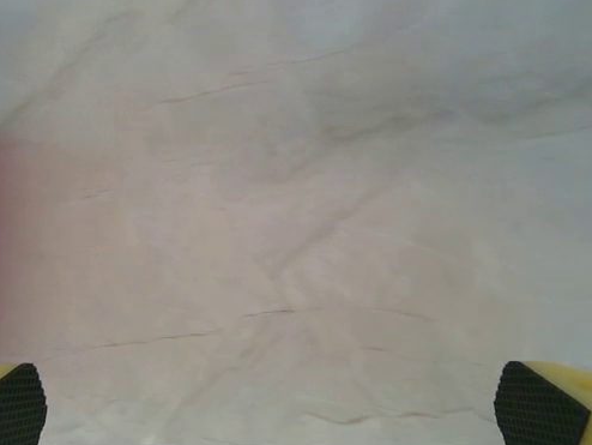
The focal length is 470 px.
> Are the camera and the spot at column 355, row 139 separated by more than 10 centimeters?
Yes
> Does the camera see the spot at column 408, row 47 at a greater distance than the spot at column 107, row 85?
No
> For my depth test, please say which of the spot at column 482, row 241 and the spot at column 86, row 65 is the farther object.
spot at column 86, row 65
> Now find how far the spot at column 107, row 85 is from the spot at column 482, row 241. [centimetres] Number only.
20.7
> What is the depth value of the spot at column 526, row 227, in centimetres? Number only.
19.3
> Estimate depth: the spot at column 331, row 306. [centimetres] Number only.
21.1
> If you measured straight from the spot at column 408, row 47 to the spot at column 526, row 227 with a ruler, what would you get, in centimetres? Number only.
9.2
